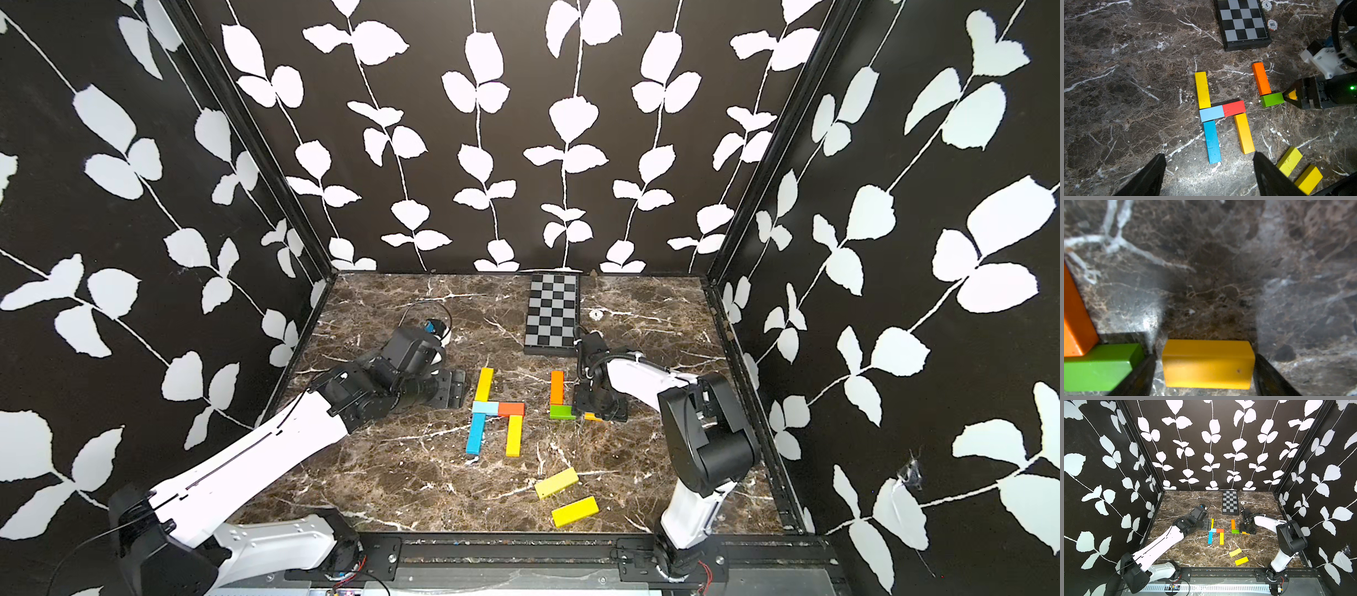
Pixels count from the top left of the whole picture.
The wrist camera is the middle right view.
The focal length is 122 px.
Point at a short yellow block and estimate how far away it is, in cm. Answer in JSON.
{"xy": [1206, 364], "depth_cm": 7.9}
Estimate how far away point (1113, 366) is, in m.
0.083
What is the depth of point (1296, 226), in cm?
6.4
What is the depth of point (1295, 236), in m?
0.066
